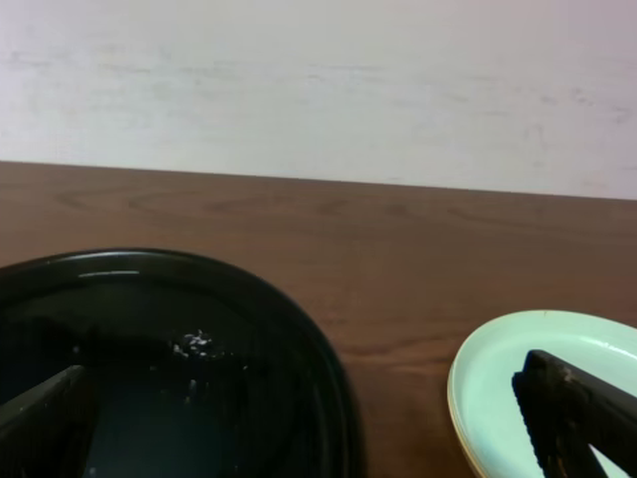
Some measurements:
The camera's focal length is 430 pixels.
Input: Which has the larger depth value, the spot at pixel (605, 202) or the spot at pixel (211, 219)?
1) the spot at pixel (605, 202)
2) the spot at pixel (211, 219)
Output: 1) the spot at pixel (605, 202)
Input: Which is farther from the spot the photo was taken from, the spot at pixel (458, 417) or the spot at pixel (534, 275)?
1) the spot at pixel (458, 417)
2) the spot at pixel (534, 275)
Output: 2) the spot at pixel (534, 275)
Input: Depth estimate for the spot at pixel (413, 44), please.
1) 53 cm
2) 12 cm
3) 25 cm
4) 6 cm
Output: 1) 53 cm
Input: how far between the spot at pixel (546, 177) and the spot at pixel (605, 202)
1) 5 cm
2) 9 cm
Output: 2) 9 cm
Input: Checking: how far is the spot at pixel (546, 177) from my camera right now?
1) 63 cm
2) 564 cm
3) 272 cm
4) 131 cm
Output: 1) 63 cm
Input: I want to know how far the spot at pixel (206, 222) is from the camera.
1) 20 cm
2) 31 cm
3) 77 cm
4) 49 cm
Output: 4) 49 cm
